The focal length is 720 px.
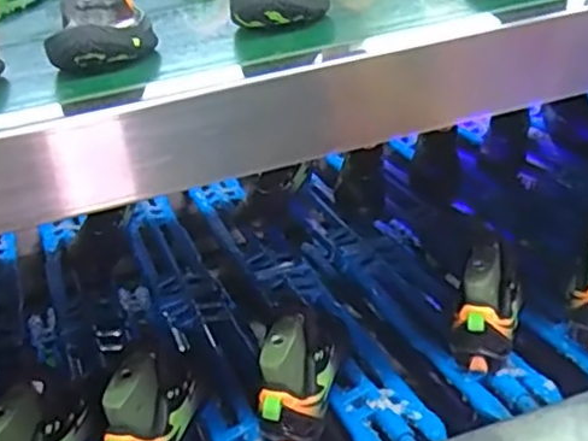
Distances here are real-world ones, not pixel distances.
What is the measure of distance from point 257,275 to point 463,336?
34.0 cm

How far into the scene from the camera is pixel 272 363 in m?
0.706

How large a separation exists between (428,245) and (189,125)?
0.790 metres

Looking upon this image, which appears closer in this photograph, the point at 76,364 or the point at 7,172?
the point at 7,172

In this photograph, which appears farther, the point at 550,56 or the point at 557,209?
the point at 557,209

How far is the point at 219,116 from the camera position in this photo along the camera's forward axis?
1.825 ft

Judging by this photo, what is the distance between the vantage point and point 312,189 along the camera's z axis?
1.261 m

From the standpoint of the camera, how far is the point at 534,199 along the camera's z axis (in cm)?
128.8

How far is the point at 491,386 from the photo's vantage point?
83.4cm

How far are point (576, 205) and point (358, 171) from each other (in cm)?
39.1

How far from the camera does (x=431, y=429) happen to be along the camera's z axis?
30.78 inches

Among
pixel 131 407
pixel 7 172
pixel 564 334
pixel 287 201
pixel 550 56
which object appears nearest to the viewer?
pixel 7 172

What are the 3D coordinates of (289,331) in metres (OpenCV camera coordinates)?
(-0.006, 0.113, 0.740)

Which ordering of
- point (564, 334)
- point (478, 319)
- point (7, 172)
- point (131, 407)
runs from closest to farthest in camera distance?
point (7, 172) → point (131, 407) → point (478, 319) → point (564, 334)

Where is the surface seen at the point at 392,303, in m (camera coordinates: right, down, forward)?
(0.132, 0.112, 1.008)

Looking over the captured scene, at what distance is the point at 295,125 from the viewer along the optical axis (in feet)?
1.962

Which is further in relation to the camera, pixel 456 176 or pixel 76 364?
pixel 456 176

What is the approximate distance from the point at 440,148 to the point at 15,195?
0.889 metres

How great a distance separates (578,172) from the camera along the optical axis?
51.64 inches

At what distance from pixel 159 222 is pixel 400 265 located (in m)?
0.435

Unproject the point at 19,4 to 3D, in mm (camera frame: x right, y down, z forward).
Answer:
(-361, -285, 903)

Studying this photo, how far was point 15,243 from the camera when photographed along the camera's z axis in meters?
1.180

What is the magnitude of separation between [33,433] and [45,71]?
0.346m
